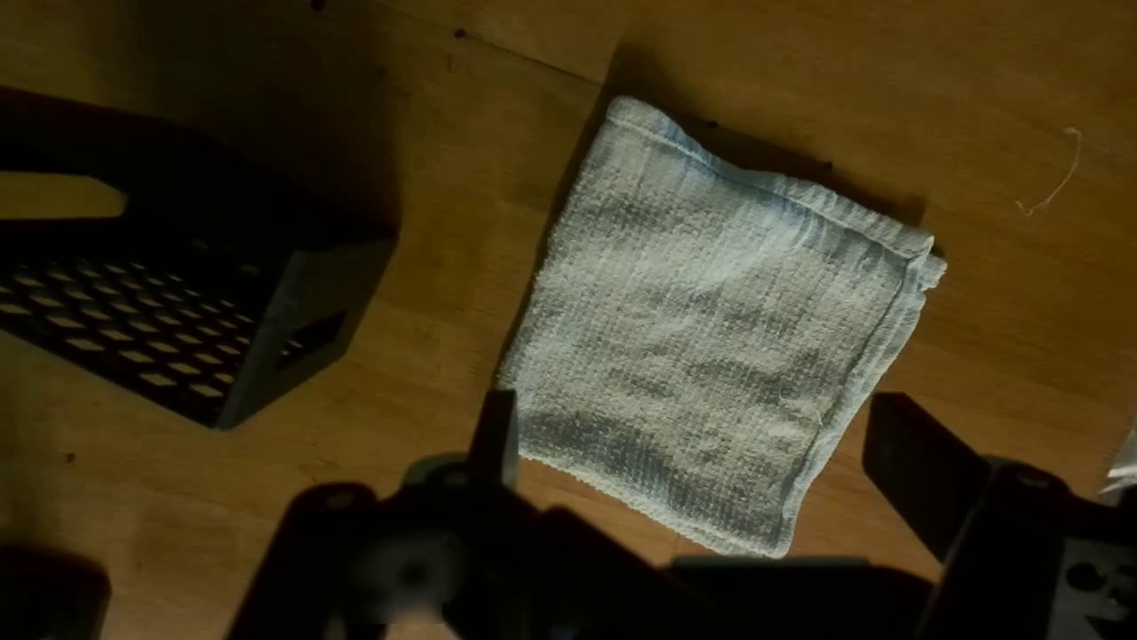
[request] in this photo, which way does the towel at pixel column 710, row 302 have to slide to end up at the basket at pixel column 333, row 284: right or left?
[reply] left
[request] Is the towel at pixel column 710, row 302 too wide relative to a 10 cm gripper opening? Return a boolean.
[reply] true
